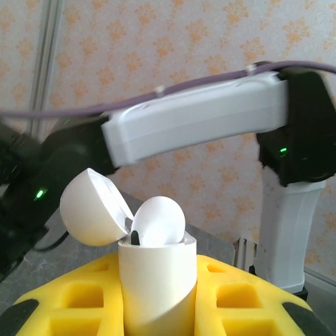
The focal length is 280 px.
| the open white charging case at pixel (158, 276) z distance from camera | 2.6 inches |
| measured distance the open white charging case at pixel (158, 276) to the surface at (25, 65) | 34.1 inches |
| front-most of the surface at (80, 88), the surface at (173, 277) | the surface at (173, 277) |
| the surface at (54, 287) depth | 2.6 inches |
